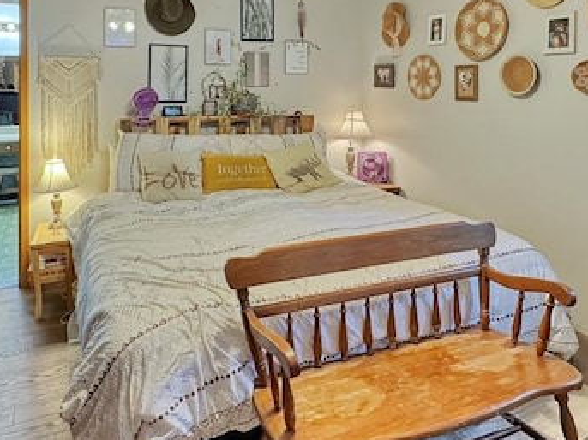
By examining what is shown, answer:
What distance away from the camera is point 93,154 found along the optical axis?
379cm

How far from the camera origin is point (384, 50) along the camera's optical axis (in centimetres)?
443

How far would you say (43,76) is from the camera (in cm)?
353

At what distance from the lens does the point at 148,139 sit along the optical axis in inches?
140

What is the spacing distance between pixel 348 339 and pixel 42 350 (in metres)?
1.79

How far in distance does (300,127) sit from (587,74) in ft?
6.98

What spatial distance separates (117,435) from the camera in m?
1.67

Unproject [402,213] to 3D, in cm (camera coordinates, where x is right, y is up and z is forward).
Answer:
(59, 5, 304)

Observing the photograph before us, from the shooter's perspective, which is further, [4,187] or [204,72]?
[4,187]

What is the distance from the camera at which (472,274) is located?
85.9 inches

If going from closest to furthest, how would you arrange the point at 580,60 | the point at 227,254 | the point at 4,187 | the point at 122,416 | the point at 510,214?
the point at 122,416
the point at 227,254
the point at 580,60
the point at 510,214
the point at 4,187

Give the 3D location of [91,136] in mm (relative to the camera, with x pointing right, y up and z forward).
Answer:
(-1450, 606, 3759)

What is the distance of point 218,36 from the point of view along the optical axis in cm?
404

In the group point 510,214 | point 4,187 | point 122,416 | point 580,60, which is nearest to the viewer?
point 122,416

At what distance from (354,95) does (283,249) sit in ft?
10.7

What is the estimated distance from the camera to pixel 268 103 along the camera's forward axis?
4.34 meters

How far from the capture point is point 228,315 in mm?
1853

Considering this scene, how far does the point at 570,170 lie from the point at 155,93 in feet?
8.98

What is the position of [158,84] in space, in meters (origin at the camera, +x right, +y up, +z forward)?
(-1.01, 1.01, 3.90)

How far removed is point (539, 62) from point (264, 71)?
2017 mm

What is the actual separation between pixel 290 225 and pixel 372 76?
7.68 ft

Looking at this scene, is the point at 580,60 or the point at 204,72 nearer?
the point at 580,60

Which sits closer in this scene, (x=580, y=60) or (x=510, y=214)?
(x=580, y=60)
